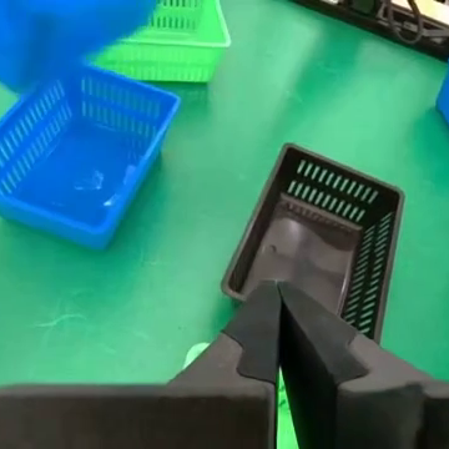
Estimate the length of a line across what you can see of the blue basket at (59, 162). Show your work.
Real size ≈ 11.5 cm
Opposite edges: (10, 111), (139, 185)
Size in pixels = sqrt((139 - 10)^2 + (185 - 111)^2) = 149 px
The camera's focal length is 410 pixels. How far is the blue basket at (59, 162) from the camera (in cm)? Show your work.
Distance = focal length * real size / size in pixels = 410 * 11.5 / 149 = 31.6 cm
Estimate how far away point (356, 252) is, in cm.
36.1
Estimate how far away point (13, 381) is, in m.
0.260
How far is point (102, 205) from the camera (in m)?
0.334
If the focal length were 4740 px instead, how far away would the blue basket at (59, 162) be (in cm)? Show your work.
Distance = focal length * real size / size in pixels = 4740 * 11.5 / 149 = 365.8 cm
